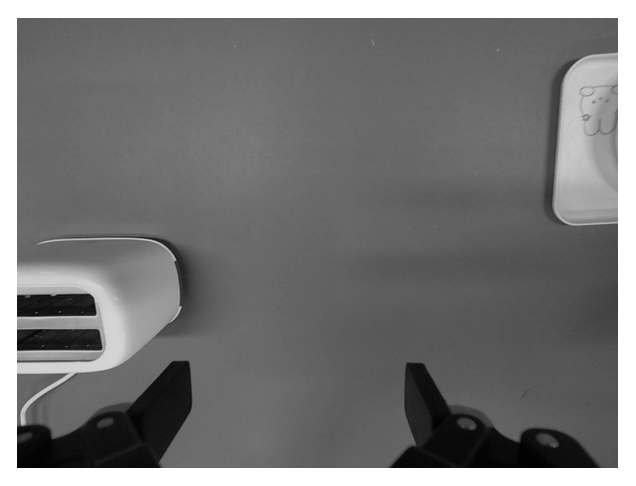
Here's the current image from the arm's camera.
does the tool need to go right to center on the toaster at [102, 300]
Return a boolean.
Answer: False
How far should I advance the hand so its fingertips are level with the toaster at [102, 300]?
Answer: For the fingertips to be even with the toaster at [102, 300], the arm must advance 22.4 centimeters.
